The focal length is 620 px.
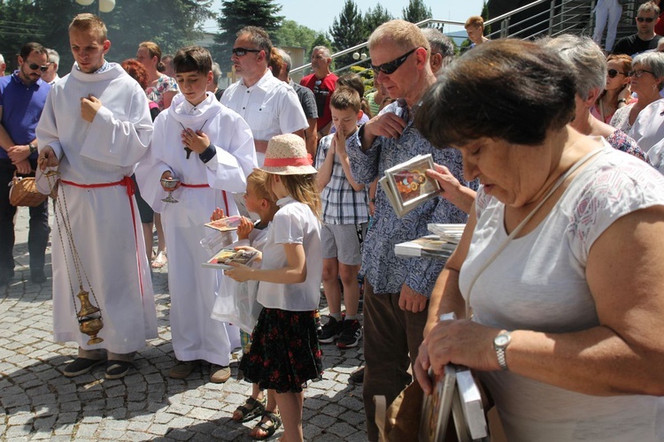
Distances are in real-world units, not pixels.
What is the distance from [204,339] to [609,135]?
3.09m

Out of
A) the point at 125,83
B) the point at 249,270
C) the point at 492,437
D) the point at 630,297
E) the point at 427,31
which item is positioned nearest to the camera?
the point at 630,297

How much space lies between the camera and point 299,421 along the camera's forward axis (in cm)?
333

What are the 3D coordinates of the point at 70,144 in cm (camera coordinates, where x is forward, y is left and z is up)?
(445, 187, 55)

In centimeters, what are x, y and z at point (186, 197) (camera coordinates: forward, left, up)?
(447, 105, 17)

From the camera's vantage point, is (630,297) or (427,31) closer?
(630,297)

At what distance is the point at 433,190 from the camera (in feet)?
8.11

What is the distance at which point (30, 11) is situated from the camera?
43594 millimetres

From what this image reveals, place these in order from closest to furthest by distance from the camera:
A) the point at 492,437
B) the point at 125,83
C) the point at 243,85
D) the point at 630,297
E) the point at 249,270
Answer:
1. the point at 630,297
2. the point at 492,437
3. the point at 249,270
4. the point at 125,83
5. the point at 243,85

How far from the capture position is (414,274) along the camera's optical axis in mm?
2781

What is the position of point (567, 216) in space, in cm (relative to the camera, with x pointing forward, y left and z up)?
(141, -53, 1)

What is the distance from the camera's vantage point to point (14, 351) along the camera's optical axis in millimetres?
5012

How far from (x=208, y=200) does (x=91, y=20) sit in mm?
1477

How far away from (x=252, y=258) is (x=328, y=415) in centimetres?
129

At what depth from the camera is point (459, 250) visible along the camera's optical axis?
1965 millimetres

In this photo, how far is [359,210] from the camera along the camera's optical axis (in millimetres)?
5238

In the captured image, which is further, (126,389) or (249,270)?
(126,389)

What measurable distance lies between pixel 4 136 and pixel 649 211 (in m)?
6.98

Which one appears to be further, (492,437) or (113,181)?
(113,181)

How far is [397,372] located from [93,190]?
2683 mm

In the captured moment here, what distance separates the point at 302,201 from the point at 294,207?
10cm

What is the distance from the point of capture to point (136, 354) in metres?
4.94

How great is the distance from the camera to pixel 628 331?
1286 mm
